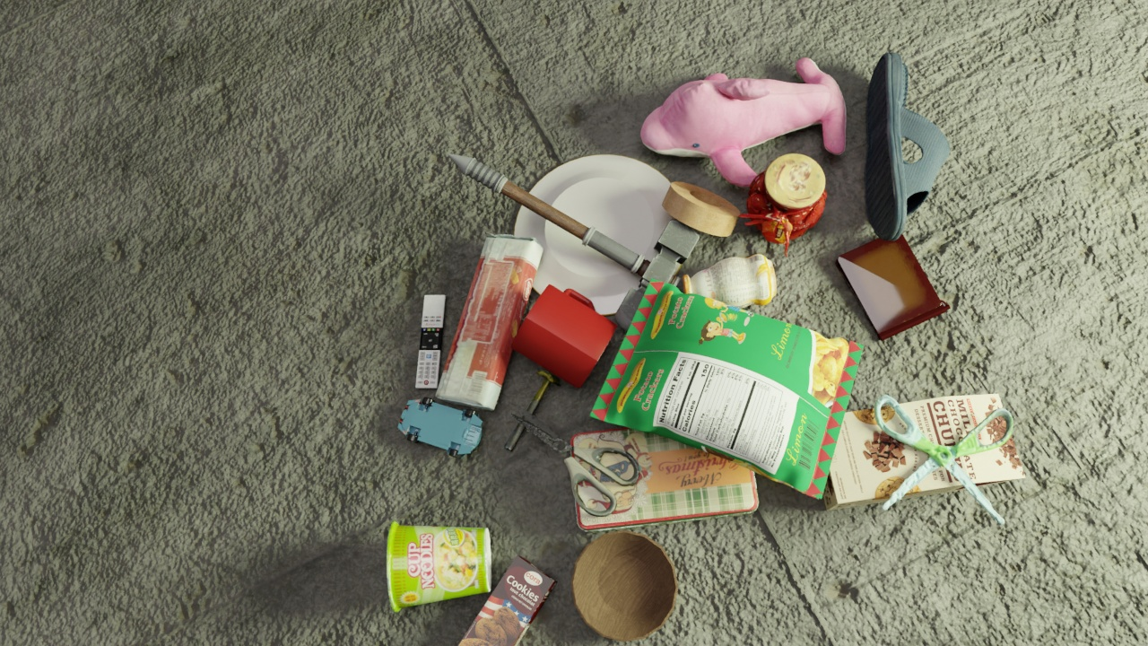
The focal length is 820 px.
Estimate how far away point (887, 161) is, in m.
0.972
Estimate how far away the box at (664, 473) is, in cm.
94.4
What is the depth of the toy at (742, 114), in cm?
103.7
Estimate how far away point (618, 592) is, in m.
0.901
